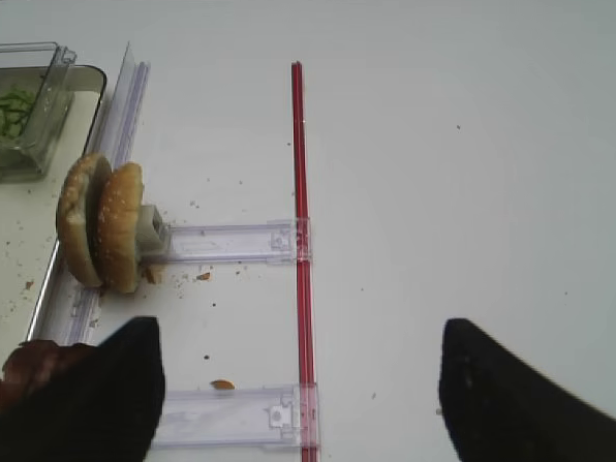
Operator: Need to know how much deeper the point at column 559, row 73 is than the point at column 44, row 82. No need to be exact. Answer in a sentence.
Robot: With the point at column 44, row 82 set to zero depth, the point at column 559, row 73 sits at 3 in.
Operator: What's the range from the camera to the point at column 80, row 89? No need to be exact. Answer in a sentence.
Robot: The z-distance from the camera to the point at column 80, row 89 is 20 in.
Operator: Need the camera-distance difference: the point at column 560, row 81 minus the point at column 559, row 184. No need to be exact. Answer in a sentence.
Robot: The depth of the point at column 560, row 81 exceeds that of the point at column 559, row 184 by 3 in.
Operator: What's the camera's distance to the point at column 313, row 412? No need to be exact. Answer in a sentence.
Robot: The point at column 313, row 412 lies at roughly 13 in from the camera.
